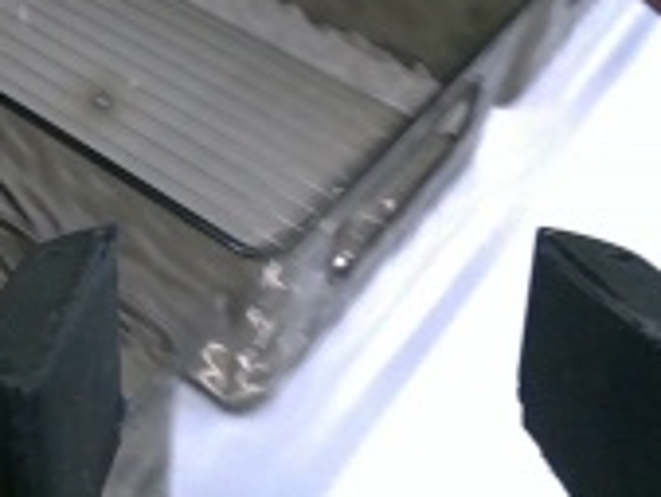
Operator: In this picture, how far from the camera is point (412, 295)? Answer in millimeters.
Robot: About 287 mm.
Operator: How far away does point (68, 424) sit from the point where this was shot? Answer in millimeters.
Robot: About 75 mm.
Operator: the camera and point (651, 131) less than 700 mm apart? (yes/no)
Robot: Yes.
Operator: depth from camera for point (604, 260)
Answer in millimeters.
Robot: About 93 mm.
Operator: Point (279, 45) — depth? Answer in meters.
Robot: About 0.357 m.
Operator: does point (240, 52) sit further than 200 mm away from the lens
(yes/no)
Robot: Yes.
